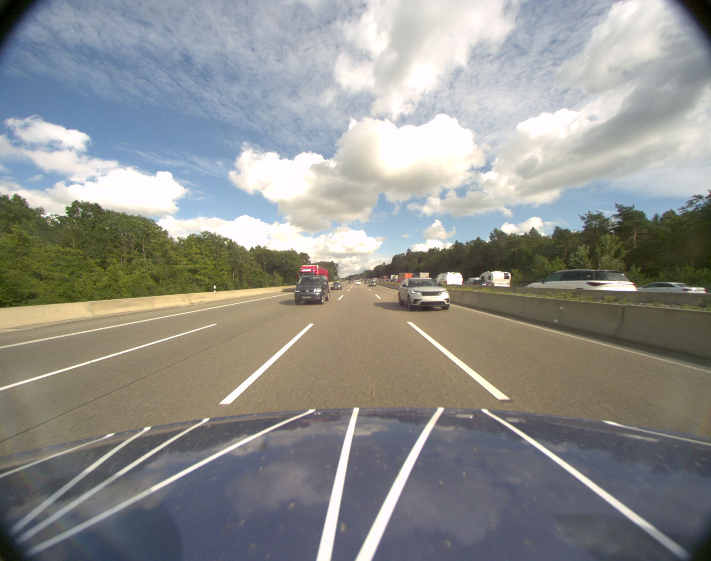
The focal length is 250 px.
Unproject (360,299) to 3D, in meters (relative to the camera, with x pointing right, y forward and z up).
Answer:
(0.27, 21.05, -1.39)

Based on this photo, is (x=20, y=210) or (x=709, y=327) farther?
(x=20, y=210)

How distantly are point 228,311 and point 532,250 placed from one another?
76275 millimetres

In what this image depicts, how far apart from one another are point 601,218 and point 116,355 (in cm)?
7766

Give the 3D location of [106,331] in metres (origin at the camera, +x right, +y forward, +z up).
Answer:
(-9.30, 9.27, -1.80)

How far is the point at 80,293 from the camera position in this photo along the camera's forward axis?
30.6m

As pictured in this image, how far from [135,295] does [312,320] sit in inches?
1734

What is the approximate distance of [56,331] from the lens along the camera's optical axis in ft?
31.4

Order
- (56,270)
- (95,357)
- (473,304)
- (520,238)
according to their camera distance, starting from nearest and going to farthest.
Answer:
1. (95,357)
2. (473,304)
3. (56,270)
4. (520,238)

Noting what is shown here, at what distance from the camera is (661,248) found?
44841mm

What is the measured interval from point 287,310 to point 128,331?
22.4 ft

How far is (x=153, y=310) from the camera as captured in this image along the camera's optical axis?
15333mm

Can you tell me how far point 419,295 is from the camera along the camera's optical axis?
47.0 feet

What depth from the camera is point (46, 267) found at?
30.0m

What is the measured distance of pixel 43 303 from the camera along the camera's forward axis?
27.6 m

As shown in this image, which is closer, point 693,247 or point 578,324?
point 578,324

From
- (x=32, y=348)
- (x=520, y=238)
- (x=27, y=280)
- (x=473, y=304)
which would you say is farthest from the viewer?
(x=520, y=238)

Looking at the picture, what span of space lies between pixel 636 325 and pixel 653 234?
223ft

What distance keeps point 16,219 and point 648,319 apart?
304 ft

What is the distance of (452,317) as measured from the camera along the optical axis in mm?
10655

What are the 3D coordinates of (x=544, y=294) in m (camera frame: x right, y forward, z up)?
(7.61, 10.10, -0.44)

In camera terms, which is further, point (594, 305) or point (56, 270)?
point (56, 270)

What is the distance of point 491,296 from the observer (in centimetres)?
1186
